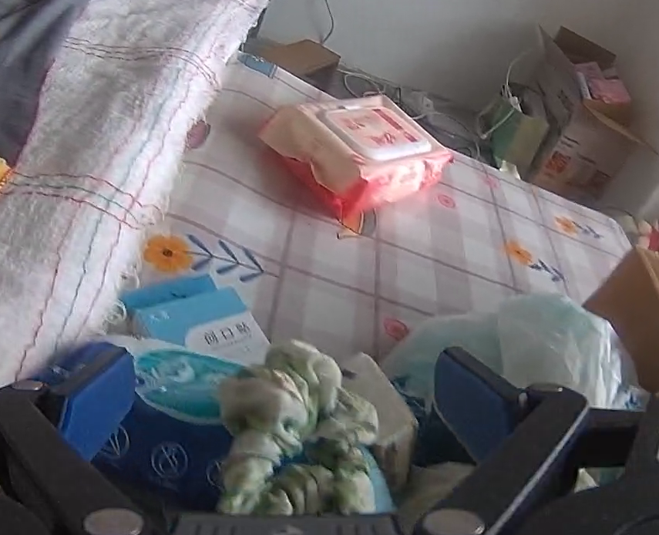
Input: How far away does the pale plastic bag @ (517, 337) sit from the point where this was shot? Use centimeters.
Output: 34.0 cm
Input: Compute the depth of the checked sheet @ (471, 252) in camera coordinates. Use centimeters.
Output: 55.2 cm
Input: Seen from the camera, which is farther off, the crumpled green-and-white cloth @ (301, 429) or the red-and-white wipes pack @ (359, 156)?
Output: the red-and-white wipes pack
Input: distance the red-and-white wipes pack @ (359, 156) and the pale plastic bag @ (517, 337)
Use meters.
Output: 0.223 m
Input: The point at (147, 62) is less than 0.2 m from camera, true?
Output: no
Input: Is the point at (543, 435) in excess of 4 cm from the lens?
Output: yes
